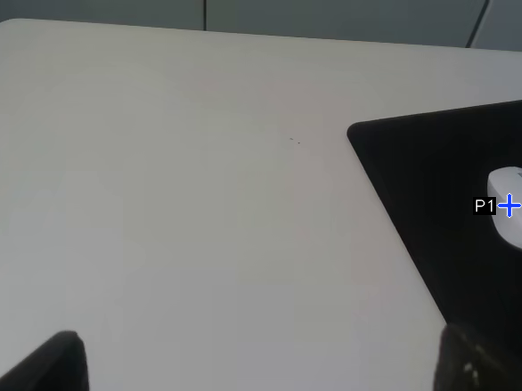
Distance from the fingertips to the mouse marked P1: 15.8 in.
